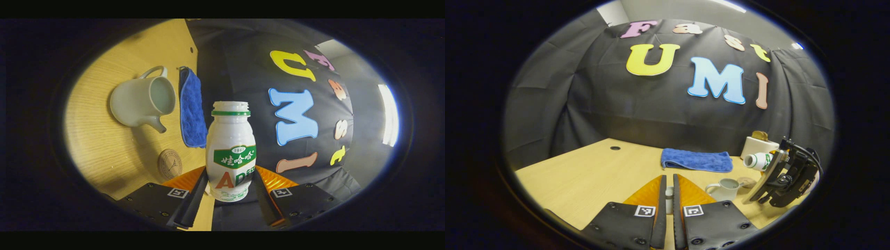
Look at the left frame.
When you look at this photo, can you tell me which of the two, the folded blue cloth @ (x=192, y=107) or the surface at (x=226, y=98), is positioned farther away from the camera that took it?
The surface at (x=226, y=98).
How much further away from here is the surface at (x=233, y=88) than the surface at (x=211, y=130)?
361 millimetres.
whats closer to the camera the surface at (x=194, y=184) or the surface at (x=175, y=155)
The surface at (x=194, y=184).
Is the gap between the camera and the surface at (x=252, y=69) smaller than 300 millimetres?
No.
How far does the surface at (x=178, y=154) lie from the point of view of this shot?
249 millimetres.
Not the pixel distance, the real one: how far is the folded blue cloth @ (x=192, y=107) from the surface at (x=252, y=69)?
403 millimetres.
